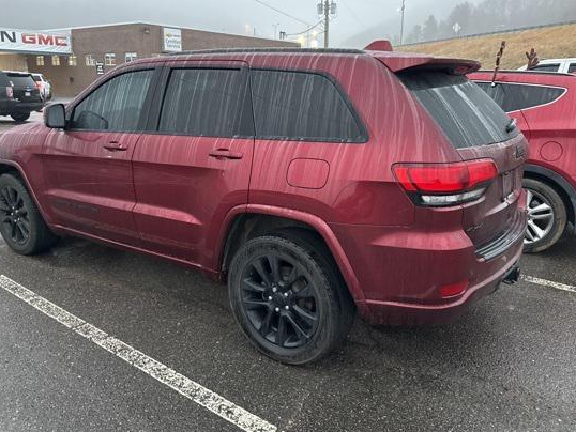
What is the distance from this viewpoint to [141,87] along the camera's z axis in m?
3.44

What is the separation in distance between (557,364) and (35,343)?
10.3ft

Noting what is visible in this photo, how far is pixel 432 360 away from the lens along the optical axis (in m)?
2.96

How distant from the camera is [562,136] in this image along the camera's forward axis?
423 cm

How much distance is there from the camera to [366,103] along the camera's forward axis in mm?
2512

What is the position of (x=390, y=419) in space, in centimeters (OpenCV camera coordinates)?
(50, 100, 246)

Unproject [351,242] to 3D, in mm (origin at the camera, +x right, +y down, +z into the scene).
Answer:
(323, 132, 2516)

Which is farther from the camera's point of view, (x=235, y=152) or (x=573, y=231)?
(x=573, y=231)

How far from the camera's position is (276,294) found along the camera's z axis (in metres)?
2.87

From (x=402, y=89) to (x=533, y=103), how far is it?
2.62 m

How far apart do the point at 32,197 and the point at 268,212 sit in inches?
101

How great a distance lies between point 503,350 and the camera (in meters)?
3.08

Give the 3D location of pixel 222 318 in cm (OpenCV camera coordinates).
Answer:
(-46, 71, 344)

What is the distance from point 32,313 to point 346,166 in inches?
97.5

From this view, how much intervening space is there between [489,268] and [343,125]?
108cm

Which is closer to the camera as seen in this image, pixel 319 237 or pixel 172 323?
pixel 319 237

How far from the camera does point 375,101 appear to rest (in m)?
2.50

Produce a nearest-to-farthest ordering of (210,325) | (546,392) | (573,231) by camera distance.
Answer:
(546,392) → (210,325) → (573,231)

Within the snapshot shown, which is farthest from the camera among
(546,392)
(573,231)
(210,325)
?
(573,231)

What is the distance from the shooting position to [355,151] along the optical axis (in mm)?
2472

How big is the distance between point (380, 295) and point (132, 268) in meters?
2.52

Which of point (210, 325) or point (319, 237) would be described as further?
point (210, 325)

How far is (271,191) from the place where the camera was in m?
2.69
